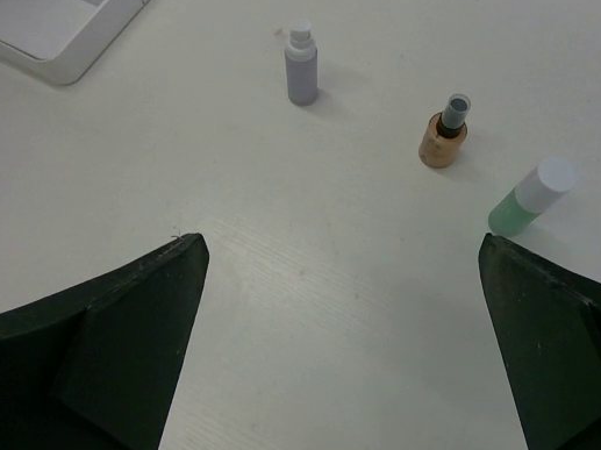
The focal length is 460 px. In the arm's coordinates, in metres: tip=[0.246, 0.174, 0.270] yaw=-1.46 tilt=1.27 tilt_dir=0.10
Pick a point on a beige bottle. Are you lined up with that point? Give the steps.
Beige bottle: at (445, 133)
Going straight down, the gripper lands at: (334, 328)
Error right in the picture ~ 0.098 m
Error up in the picture ~ 0.160 m
Picture right, in the arm's axes = (cos(yaw), sin(yaw)) = (cos(-1.46), sin(-1.46)) = (0.111, -0.994)
Picture up, in the arm's axes = (-sin(yaw), cos(yaw)) = (0.994, 0.111)
Move = error right * picture right + error up * picture up = 0.098 * (0.111, -0.994) + 0.160 * (0.994, 0.111) = (0.170, -0.080) m
Goal = tip + move = (0.246, 0.174) + (0.170, -0.080) = (0.416, 0.094) m
Length of the move = sqrt(0.170**2 + (-0.080)**2) = 0.188 m
Lined up (within 0.02 m)? 0.188 >= 0.02, so no
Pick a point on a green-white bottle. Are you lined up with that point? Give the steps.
Green-white bottle: at (551, 179)
Going straight down, the gripper lands at: (334, 328)
Error right in the picture ~ 0.157 m
Error up in the picture ~ 0.091 m
Picture right, in the arm's axes = (cos(yaw), sin(yaw)) = (cos(-1.46), sin(-1.46)) = (0.111, -0.994)
Picture up, in the arm's axes = (-sin(yaw), cos(yaw)) = (0.994, 0.111)
Move = error right * picture right + error up * picture up = 0.157 * (0.111, -0.994) + 0.091 * (0.994, 0.111) = (0.108, -0.146) m
Goal = tip + move = (0.246, 0.174) + (0.108, -0.146) = (0.354, 0.028) m
Length of the move = sqrt(0.108**2 + (-0.146)**2) = 0.182 m
Lined up (within 0.02 m)? 0.182 >= 0.02, so no
